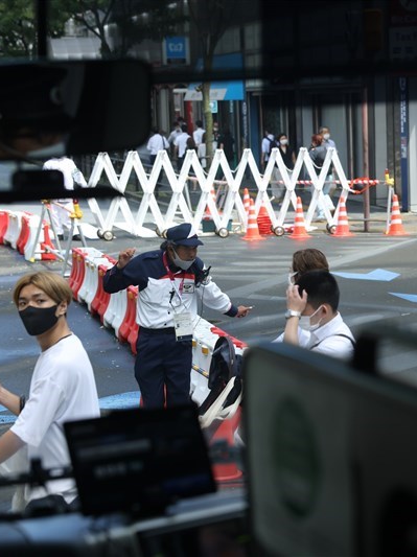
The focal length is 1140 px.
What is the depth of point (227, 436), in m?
3.23
